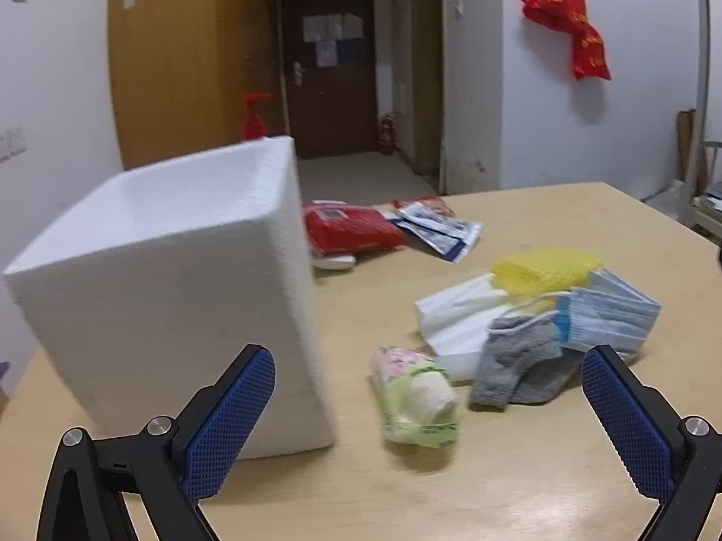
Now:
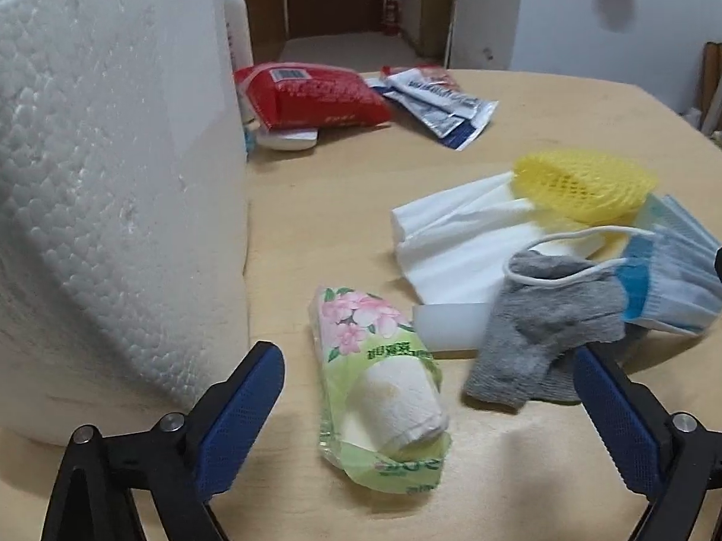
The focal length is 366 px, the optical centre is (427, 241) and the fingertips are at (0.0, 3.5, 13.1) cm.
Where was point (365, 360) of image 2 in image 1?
[409, 378]
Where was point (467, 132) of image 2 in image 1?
[461, 248]
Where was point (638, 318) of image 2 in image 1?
[568, 343]
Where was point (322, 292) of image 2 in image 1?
[378, 349]
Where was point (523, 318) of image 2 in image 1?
[499, 353]
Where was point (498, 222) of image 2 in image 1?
[484, 305]
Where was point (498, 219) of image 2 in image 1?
[484, 303]
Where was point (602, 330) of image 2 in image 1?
[546, 352]
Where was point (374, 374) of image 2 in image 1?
[414, 383]
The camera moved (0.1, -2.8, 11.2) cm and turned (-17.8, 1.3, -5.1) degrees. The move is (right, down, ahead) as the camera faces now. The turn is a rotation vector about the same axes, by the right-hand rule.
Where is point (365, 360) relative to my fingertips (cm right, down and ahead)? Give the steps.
In image 1: (409, 378)
Lens distortion: small
With the camera's turn undone = (409, 378) rotated by (17.8, -1.3, 5.1) degrees = (395, 256)
Disparity in y = 256 - 360 = -104 px
Pixels from centre = 256 - 241 = 15 px
Depth = (focal length * move down - pixels from centre * move ahead) / disparity = (366 * (-2.8) - 15 * 11.2) / (-104) = (-1024.8 - 168) / (-104) = -1192.8 / (-104) = 11.5 cm
Right of the camera: about -2.0 cm
Down from the camera: about 3.9 cm
From the fingertips = (right, down, depth) - fingertips = (-2.0, 3.9, 11.5) - (0.0, 3.5, 13.1) = (-2.0, 0.4, -1.6) cm
Would the fingertips close on that exact spot? maybe
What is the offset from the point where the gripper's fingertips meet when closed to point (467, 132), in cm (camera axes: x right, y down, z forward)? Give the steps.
In image 1: (461, 248)
Lens distortion: small
With the camera's turn undone = (461, 248) rotated by (17.8, -1.3, 5.1) degrees = (458, 134)
Disparity in x = 458 - 467 = -9 px, too small to triangulate
Estimated depth: about 29.9 cm
Right of the camera: about 3.4 cm
Down from the camera: about -9.2 cm
From the fingertips = (right, down, depth) - fingertips = (3.4, -9.2, 29.9) - (0.0, 3.5, 13.1) = (3.4, -12.7, 16.8) cm
Would the fingertips close on that exact spot? no
